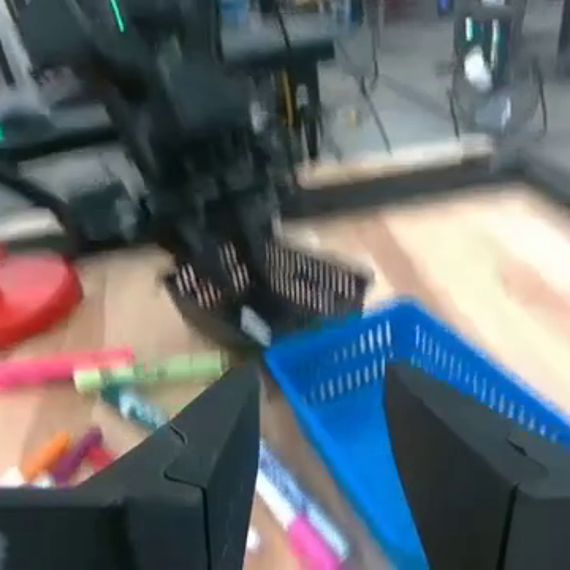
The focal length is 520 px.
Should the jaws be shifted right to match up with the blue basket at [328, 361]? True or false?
true
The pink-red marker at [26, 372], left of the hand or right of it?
left
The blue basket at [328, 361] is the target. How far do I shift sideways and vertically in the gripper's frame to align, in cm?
right: 2.5 cm / down: 11.2 cm
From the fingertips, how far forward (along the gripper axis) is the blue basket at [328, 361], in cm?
roughly 21.2 cm
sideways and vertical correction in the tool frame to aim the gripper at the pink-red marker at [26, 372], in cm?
left: 21.2 cm / down: 15.3 cm
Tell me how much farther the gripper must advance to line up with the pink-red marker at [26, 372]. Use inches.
roughly 10.5 in
